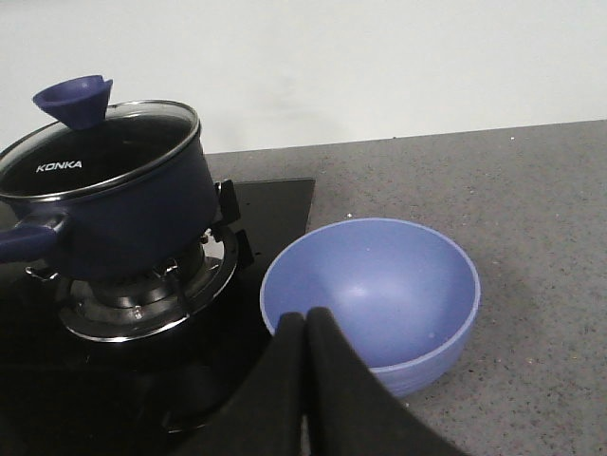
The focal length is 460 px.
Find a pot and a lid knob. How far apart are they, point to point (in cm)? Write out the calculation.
Pot: at (110, 194), depth ≈ 33.7 cm
Lid knob: at (77, 102), depth ≈ 37.1 cm
Gap across the image ≈ 8.5 cm
Depth gap = 37.1 - 33.7 = 3.4 cm
Distance = sqrt(gap across the image^2 + depth gap^2) = sqrt(8.5^2 + 3.4^2) = 9.2 cm
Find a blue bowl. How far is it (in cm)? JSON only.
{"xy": [399, 287], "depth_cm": 38.0}
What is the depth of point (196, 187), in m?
0.397
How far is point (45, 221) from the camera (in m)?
0.335
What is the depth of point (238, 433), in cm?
6.6
